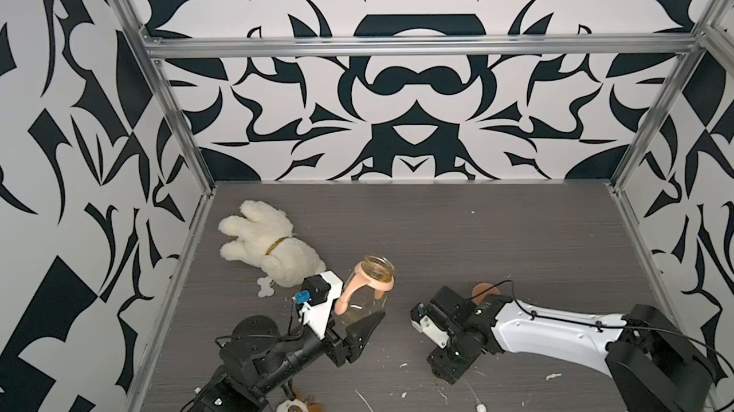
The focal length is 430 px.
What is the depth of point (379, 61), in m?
0.99
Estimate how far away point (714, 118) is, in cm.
91.7
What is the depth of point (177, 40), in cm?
96.1
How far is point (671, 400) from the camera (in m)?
0.46
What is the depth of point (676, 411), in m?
0.46
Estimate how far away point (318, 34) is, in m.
0.94
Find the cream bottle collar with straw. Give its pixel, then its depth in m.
(481, 408), 0.835 m
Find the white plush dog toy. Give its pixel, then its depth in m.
(265, 240), 0.980 m
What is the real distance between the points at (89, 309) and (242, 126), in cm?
55.3
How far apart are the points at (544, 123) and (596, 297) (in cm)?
46.4
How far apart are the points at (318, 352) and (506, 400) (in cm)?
43.7
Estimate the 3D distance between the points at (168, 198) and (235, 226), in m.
0.24
